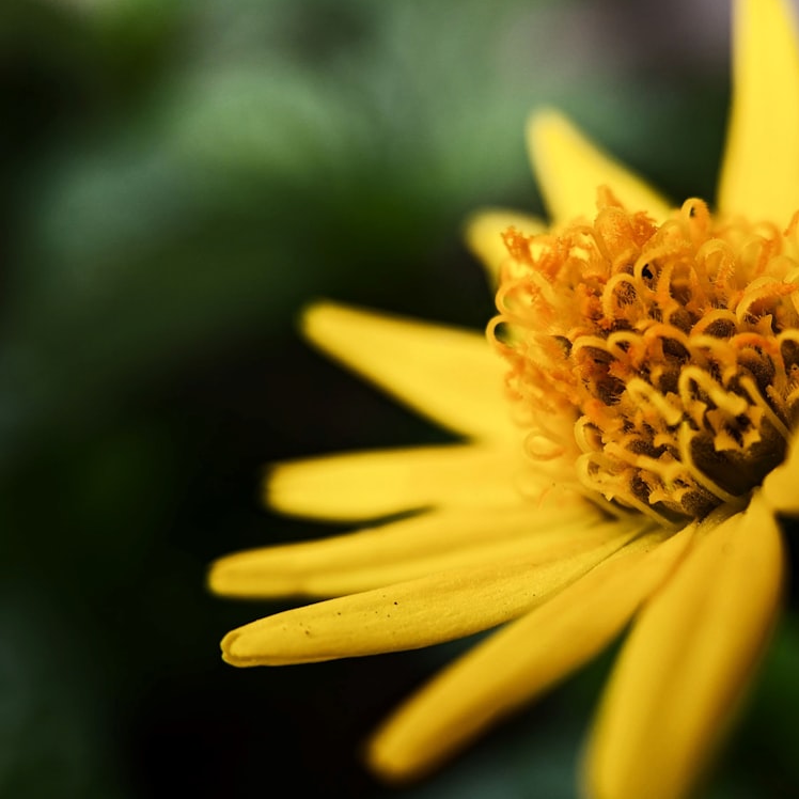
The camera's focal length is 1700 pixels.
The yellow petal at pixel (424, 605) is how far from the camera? 6.0 centimeters.
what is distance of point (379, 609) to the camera 6.0 centimeters.
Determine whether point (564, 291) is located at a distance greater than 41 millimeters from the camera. Yes.
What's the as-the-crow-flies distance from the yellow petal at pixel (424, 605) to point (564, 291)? 1.6 centimeters.
